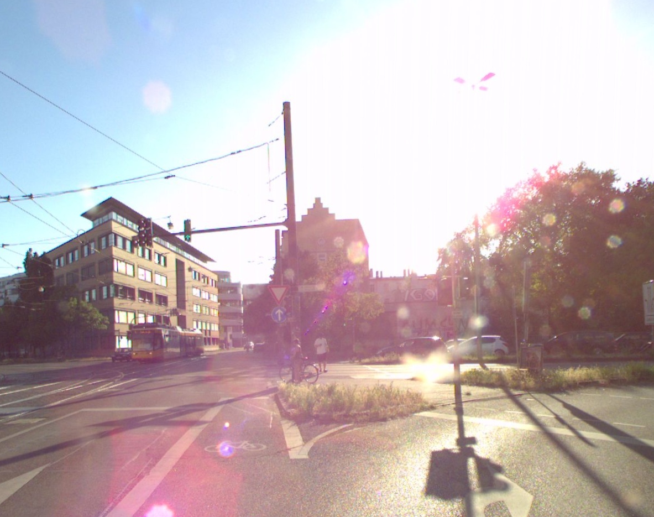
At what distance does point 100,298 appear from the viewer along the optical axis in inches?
2981

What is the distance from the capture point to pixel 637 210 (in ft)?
170

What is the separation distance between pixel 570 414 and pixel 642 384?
735 centimetres

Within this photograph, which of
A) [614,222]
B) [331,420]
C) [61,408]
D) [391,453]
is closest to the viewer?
[391,453]

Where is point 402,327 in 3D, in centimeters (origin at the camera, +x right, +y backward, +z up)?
(762, -5480, -715)

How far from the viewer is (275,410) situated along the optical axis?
11101 mm

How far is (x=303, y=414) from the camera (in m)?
10.2

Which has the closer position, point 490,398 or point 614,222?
point 490,398

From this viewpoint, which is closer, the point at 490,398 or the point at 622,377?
the point at 490,398

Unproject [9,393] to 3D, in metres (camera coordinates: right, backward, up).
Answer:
(-10.30, -16.35, -4.28)

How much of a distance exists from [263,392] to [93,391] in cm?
593

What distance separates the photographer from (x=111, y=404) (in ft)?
40.7

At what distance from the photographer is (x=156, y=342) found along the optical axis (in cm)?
4429

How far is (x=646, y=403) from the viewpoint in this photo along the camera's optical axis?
11.5m

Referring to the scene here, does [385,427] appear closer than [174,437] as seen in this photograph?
No

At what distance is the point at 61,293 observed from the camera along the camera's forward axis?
6422 cm

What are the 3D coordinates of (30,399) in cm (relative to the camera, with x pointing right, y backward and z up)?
(-831, -1415, -387)

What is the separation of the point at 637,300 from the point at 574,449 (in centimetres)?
3950

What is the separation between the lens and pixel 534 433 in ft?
26.6

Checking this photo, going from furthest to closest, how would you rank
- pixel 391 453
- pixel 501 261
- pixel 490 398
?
pixel 501 261 > pixel 490 398 > pixel 391 453

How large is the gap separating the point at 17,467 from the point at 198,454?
83.9 inches

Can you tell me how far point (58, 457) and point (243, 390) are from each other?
1000 cm

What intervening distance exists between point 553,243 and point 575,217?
10.7 meters
